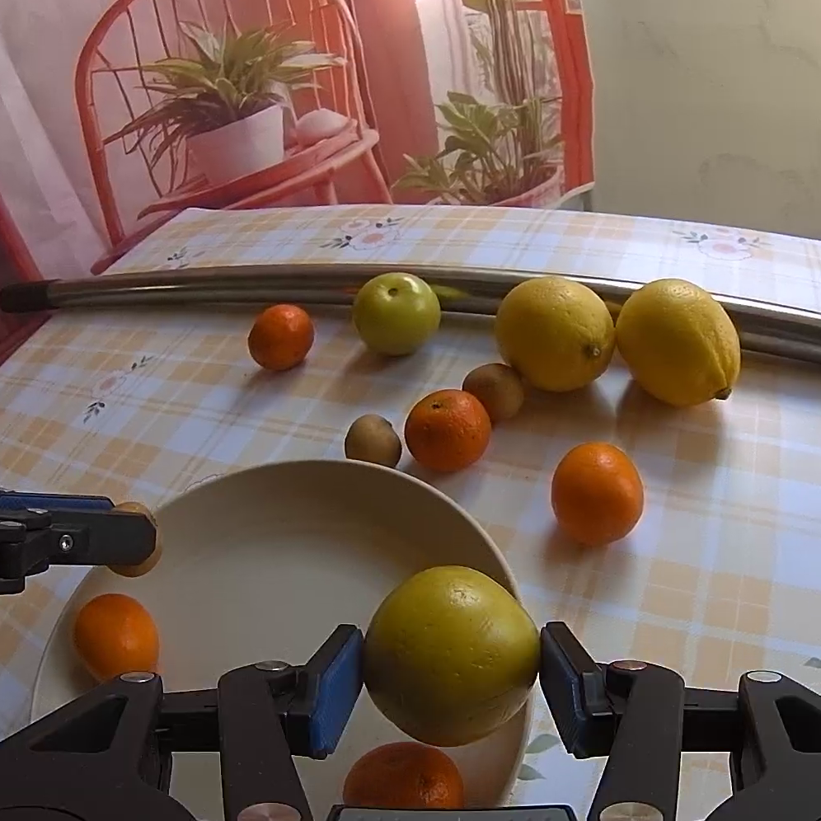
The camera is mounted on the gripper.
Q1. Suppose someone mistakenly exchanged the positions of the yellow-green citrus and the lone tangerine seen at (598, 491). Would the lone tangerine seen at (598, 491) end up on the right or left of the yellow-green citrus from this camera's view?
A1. Left.

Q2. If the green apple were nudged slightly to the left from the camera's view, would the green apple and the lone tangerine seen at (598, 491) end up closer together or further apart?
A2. Further apart.

